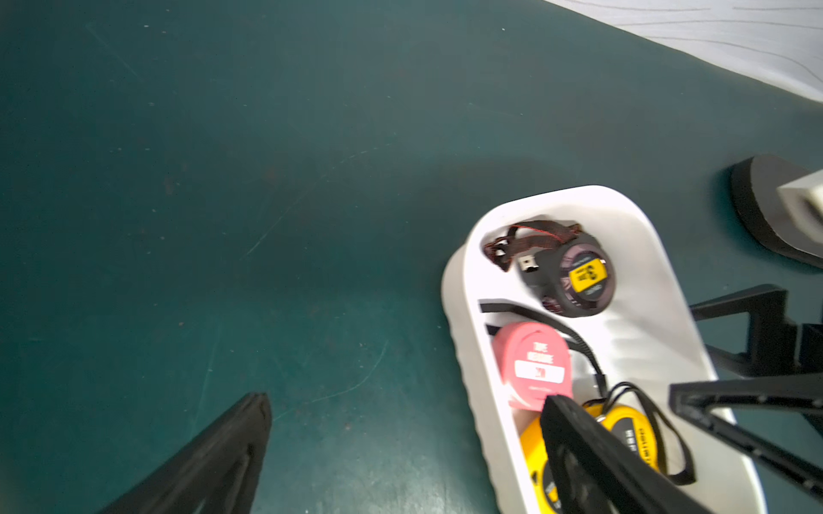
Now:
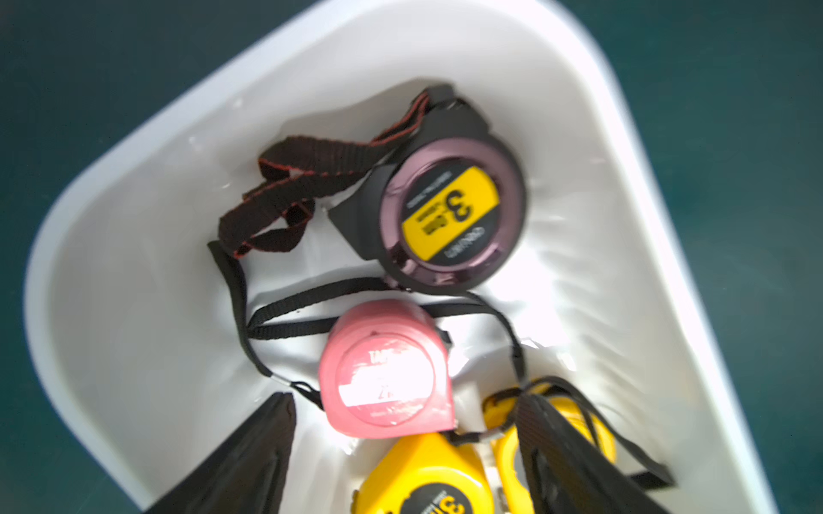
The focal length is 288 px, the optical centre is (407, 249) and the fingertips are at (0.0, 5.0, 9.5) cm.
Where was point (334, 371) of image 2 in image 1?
[514, 350]
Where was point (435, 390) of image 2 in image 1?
[565, 380]
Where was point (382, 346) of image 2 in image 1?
[542, 341]
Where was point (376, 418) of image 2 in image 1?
[531, 390]
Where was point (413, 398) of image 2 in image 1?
[553, 382]
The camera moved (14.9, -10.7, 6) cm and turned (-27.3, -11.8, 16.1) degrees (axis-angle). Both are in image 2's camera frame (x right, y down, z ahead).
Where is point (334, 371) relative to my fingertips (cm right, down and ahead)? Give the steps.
In image 1: (514, 350)
Lens distortion: small
Corrected for the turn = (514, 350) rotated by (27.3, 11.8, -16.1) degrees = (591, 168)
Disparity in x = 591 − 334 = 257 px
Pixels from centre = 591 − 407 = 184 px
Depth = (focal length × move right − pixels from centre × move ahead) ÷ disparity = (288 × 14.9 − 184 × 6) ÷ 257 = (4291.2 − 1104) ÷ 257 = 3187.2 ÷ 257 = 12.4 cm
Right of the camera ≈ -3.1 cm
Down from the camera ≈ 4.9 cm
Offset = (right, down, depth) − fingertips = (-3.1, 4.9, 12.4) − (0.0, 5.0, 9.5) = (-3.1, -0.1, 2.9) cm
Would the fingertips close on that exact spot? no
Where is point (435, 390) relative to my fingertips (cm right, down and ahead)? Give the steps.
In image 1: (565, 380)
Lens distortion: small
Corrected for the turn = (565, 380) rotated by (27.3, 11.8, -16.1) degrees = (654, 183)
Disparity in x = 654 − 435 = 219 px
Pixels from centre = 654 − 407 = 247 px
Depth = (focal length × move right − pixels from centre × move ahead) ÷ disparity = (288 × 14.9 − 247 × 6) ÷ 219 = (4291.2 − 1482) ÷ 219 = 2809.2 ÷ 219 = 12.8 cm
Right of the camera ≈ 1.3 cm
Down from the camera ≈ 5.9 cm
Offset = (right, down, depth) − fingertips = (1.3, 5.9, 12.8) − (0.0, 5.0, 9.5) = (1.3, 0.9, 3.3) cm
Would the fingertips close on that exact spot? no
